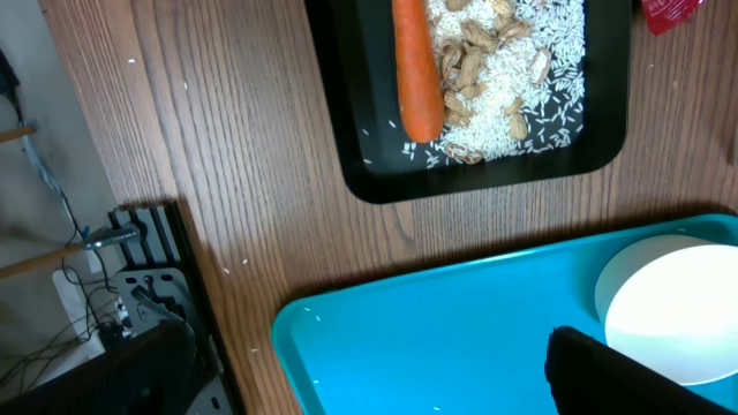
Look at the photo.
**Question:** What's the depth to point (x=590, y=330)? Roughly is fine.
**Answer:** It's roughly 333 millimeters from the lens.

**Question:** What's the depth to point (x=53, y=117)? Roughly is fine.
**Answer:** It's roughly 1099 millimeters from the lens.

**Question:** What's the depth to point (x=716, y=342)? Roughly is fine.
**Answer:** It's roughly 285 millimeters from the lens.

